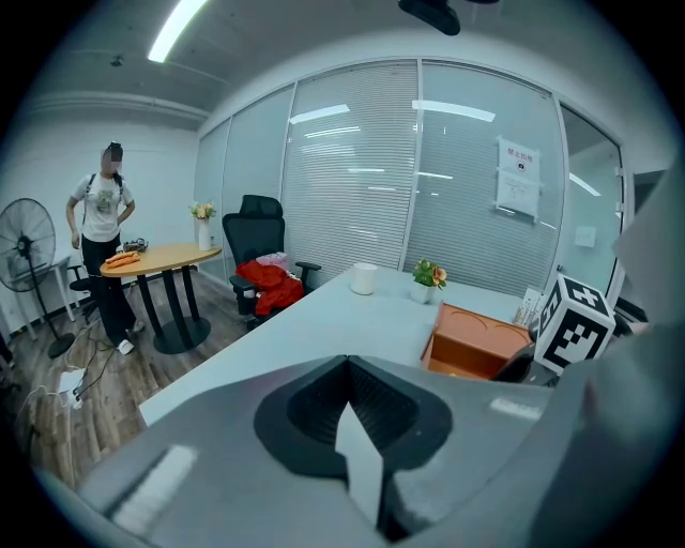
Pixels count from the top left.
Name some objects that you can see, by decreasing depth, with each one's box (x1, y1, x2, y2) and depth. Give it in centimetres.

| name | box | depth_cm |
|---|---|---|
| black office chair | [222, 195, 321, 328] | 109.2 |
| red cloth | [235, 260, 304, 316] | 93.7 |
| white flower vase | [197, 219, 212, 252] | 93.7 |
| potted flower plant | [191, 202, 216, 250] | 85.0 |
| white cup | [351, 262, 377, 295] | 52.2 |
| white flower vase | [410, 281, 436, 304] | 50.1 |
| potted flower plant | [410, 259, 446, 304] | 46.2 |
| orange storage box | [422, 303, 531, 379] | 22.5 |

